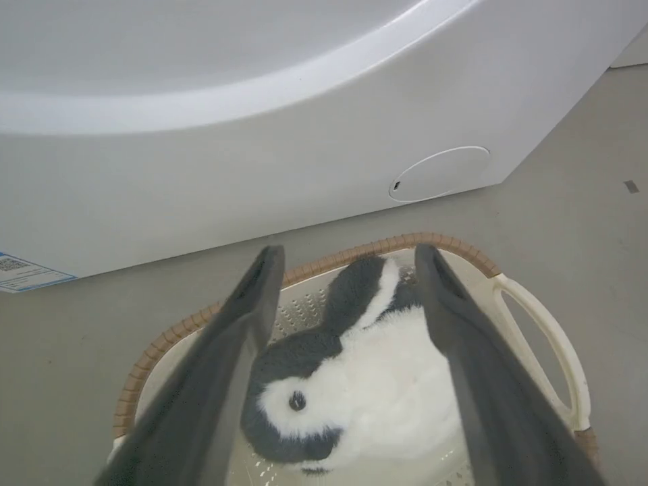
Depth estimate for the spot at pixel (556, 79), please. I need it in m. Roughly 0.240 m.
what is the distance from camera to the spot at pixel (200, 290) minus the distance to the spot at pixel (305, 441)
I need it in m. Roughly 0.162 m.
Find the distance between the spot at pixel (551, 176) and the camera. I need it in m. Roughly 0.450 m.
If you stretched a string from the spot at pixel (556, 79) straight to the spot at pixel (200, 290), how long would it be, in m? Roughly 0.419 m.
Report the point-to-point distance between the spot at pixel (551, 176) and the spot at pixel (250, 46). I need it in m. Roughly 0.455 m.
